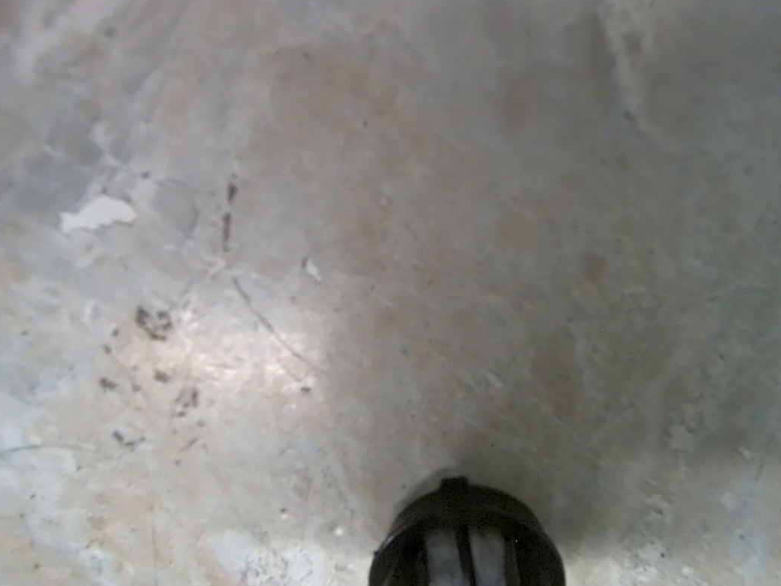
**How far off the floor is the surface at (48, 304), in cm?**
0.0

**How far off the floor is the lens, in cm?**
7.7

